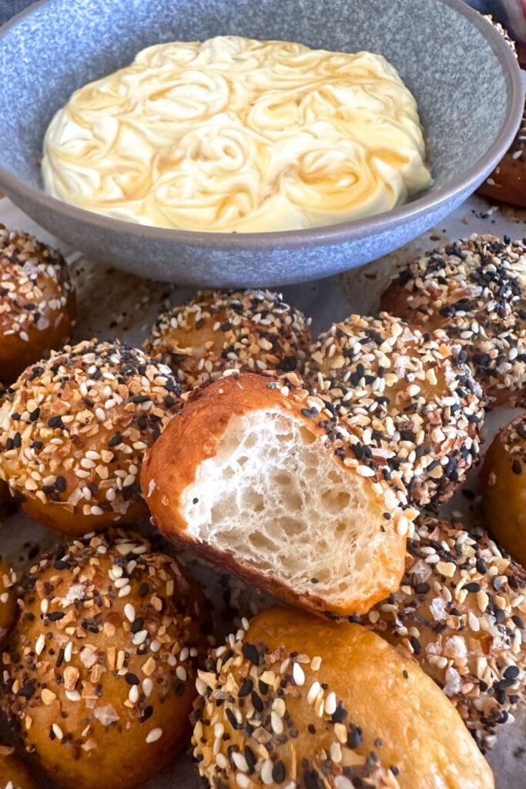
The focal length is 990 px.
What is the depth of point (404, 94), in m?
0.294
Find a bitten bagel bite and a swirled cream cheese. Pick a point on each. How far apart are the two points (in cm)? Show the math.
Bitten bagel bite: at (276, 494), depth ≈ 19.5 cm
Swirled cream cheese: at (237, 136), depth ≈ 27.6 cm
Offset in the image plane ≈ 9.2 cm
Depth offset = 27.6 - 19.5 = 8.1 cm
Distance = sqrt(offset in the image plane^2 + depth offset^2) = sqrt(9.2^2 + 8.1^2) = 12.3 cm
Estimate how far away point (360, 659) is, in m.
0.183
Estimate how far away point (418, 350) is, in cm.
22.8
